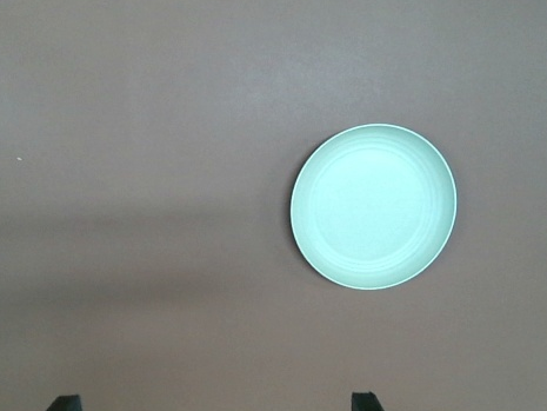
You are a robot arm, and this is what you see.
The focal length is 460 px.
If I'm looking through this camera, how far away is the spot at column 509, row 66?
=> 627 millimetres
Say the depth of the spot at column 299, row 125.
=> 620 millimetres
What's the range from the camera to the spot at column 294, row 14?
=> 601 millimetres
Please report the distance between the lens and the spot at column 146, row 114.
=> 606 millimetres
